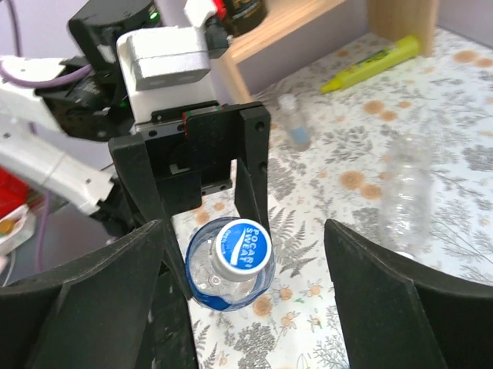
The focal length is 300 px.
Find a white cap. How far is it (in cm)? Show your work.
Location: (288, 101)
Endpoints: (288, 94), (288, 114)
Apparent size = 114 − 94 = 20 px
Real size ≈ 3.4 cm
Distance = focal length × real size ÷ apparent size = 300 × 3.4 ÷ 20 = 51.0 cm
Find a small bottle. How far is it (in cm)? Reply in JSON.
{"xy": [229, 264], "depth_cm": 15.5}
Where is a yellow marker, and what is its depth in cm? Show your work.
Location: (406, 48)
Endpoints: (365, 58), (374, 75)
Apparent size = √((374 − 365)² + (75 − 58)²) = 19 px
Real size ≈ 3.9 cm
Distance = focal length × real size ÷ apparent size = 300 × 3.9 ÷ 19 = 61.6 cm
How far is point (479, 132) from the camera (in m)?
0.480
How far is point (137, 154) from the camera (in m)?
0.192
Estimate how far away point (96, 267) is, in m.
0.086
